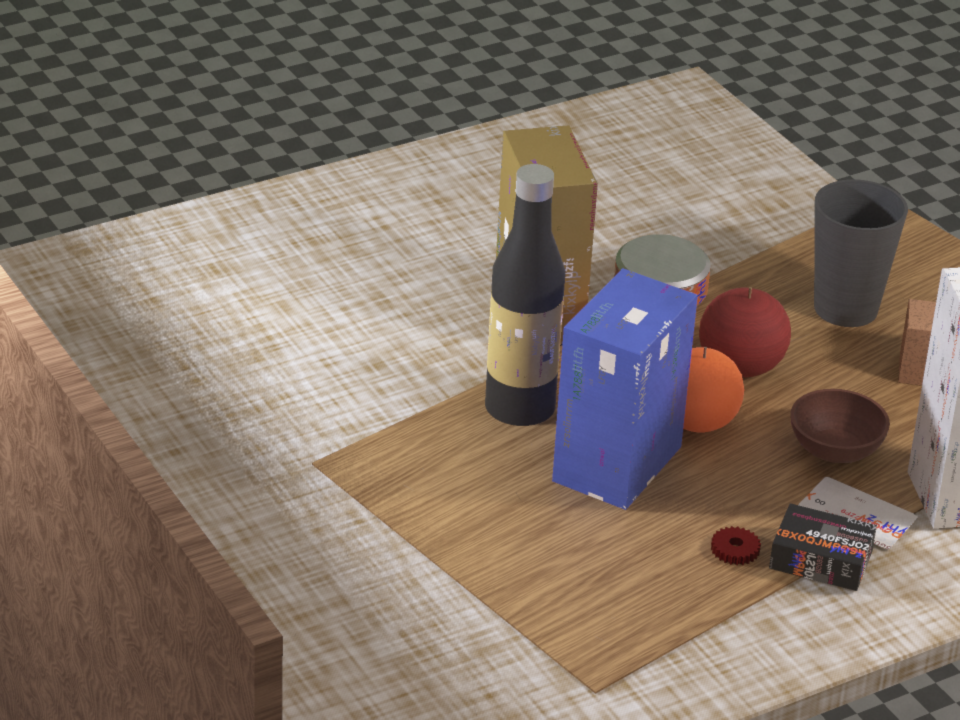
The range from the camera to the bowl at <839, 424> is 2.38m.
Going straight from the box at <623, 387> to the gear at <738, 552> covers 0.16m.
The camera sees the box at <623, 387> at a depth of 2.22m.
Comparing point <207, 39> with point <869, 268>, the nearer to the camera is point <869, 268>.
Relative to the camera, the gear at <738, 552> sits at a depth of 2.23m.
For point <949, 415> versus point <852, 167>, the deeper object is point <852, 167>.
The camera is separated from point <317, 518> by 2.26m.
